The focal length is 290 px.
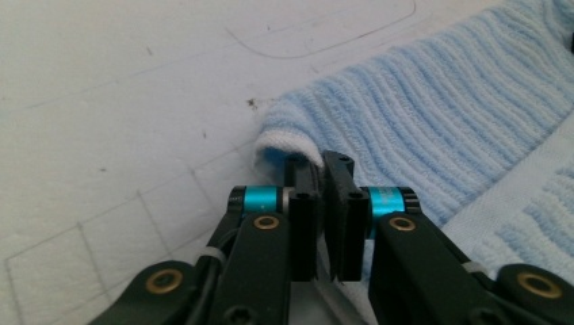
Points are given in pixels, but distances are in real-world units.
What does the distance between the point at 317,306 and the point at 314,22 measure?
15.7cm

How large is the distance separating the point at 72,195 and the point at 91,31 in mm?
89

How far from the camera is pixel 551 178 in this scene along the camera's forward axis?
0.466 ft

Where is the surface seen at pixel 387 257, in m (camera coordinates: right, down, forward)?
(0.022, 0.021, 0.065)

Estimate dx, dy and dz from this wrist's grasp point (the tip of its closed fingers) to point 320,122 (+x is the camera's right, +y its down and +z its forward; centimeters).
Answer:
(0.4, -2.4, 0.5)

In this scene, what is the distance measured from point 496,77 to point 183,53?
18.1cm

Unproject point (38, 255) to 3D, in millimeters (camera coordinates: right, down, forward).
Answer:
(-76, 28, 89)

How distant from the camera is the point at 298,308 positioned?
91mm

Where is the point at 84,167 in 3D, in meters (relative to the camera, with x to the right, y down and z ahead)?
(-0.074, 0.002, 0.106)

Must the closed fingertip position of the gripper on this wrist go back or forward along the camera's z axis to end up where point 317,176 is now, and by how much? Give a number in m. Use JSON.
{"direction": "back", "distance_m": 0.020}

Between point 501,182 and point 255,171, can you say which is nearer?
point 255,171

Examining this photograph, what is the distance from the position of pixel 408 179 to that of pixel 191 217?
0.082 m

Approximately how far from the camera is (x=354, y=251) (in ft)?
0.259

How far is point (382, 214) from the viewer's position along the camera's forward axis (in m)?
0.079

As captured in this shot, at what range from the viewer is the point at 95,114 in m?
0.119

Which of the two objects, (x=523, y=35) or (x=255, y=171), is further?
(x=523, y=35)

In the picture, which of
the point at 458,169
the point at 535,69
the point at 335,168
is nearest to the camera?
the point at 335,168

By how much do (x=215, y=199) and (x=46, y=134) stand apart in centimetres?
6.9

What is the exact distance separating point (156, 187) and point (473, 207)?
0.130 meters

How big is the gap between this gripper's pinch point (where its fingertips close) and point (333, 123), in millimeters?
26

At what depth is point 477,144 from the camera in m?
0.146

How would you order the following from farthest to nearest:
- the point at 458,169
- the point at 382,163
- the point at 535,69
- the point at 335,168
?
the point at 535,69
the point at 458,169
the point at 382,163
the point at 335,168

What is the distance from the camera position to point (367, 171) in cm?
10.9

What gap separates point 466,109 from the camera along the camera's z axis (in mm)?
157

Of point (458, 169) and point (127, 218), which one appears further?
point (458, 169)

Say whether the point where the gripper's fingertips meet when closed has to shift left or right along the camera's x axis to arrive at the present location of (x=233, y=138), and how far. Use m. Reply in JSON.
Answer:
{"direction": "left", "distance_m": 0.032}

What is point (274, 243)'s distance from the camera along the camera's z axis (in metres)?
0.064
